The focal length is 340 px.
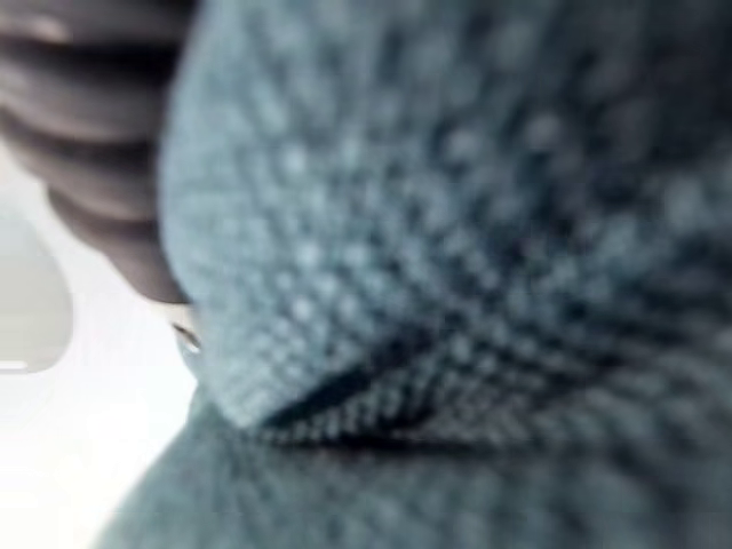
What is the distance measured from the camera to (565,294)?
0.066 m

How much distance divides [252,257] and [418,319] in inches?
1.80

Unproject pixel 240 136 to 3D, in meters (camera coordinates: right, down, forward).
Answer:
(-0.026, -0.033, 0.076)

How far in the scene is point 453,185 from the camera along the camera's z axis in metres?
0.067

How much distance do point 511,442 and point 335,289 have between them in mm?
47

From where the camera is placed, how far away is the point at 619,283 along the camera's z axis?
61mm

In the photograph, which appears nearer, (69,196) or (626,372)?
(626,372)

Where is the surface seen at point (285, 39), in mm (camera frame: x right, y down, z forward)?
(-14, -47, 65)

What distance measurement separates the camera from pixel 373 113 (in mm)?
67

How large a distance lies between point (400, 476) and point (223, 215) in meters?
0.071

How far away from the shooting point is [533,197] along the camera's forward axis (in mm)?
66

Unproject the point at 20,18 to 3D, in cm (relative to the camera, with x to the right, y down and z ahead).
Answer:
(-5.1, -4.1, 5.0)

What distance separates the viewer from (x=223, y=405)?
0.101 meters

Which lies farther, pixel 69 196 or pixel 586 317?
pixel 69 196

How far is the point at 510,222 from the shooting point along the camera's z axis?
0.222 feet

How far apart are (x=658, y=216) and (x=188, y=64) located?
9.3 centimetres

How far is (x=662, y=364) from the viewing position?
0.060 m

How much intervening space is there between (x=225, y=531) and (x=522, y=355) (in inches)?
2.88

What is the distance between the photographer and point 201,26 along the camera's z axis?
6.8 cm

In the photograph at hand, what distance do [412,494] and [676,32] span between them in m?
0.087
